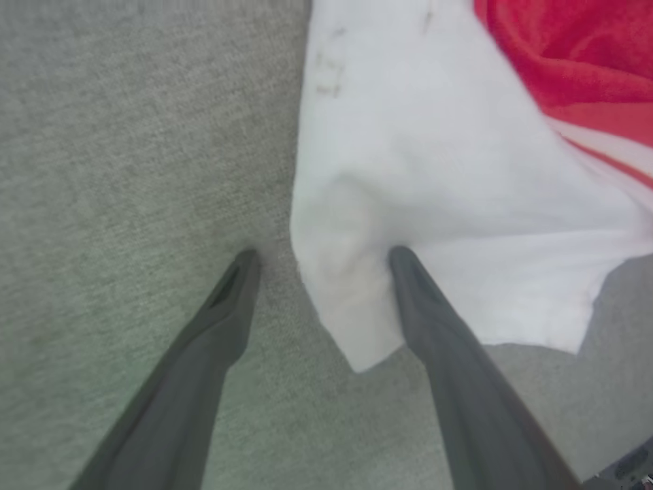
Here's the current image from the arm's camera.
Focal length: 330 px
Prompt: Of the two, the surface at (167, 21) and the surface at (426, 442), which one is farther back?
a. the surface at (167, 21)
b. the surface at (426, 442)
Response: b

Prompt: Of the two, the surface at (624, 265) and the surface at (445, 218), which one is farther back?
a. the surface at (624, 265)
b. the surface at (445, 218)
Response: a

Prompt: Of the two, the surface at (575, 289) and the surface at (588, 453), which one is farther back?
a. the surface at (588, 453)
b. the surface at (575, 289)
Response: a

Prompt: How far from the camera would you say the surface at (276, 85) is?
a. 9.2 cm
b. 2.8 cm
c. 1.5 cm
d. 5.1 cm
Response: a

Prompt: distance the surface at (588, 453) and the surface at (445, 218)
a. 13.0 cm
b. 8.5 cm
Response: a

